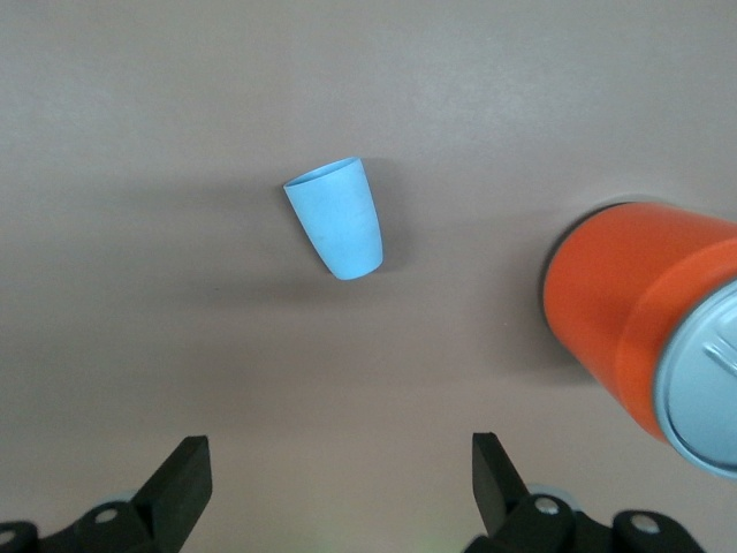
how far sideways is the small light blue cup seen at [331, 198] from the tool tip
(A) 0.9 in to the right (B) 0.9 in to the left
(B) 0.9 in to the left
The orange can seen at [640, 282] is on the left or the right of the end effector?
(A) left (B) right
(B) right
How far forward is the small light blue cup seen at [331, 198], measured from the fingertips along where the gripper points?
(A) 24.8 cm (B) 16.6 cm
(A) 24.8 cm
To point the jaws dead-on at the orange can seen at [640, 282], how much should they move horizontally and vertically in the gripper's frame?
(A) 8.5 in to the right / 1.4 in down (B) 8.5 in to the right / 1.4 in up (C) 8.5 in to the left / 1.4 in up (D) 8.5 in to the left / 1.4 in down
(B) 8.5 in to the right / 1.4 in up
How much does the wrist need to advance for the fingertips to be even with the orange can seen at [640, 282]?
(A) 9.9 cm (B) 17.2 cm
(B) 17.2 cm
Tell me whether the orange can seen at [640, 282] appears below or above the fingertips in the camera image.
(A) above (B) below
(A) above
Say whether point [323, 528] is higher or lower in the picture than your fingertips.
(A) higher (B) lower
(B) lower
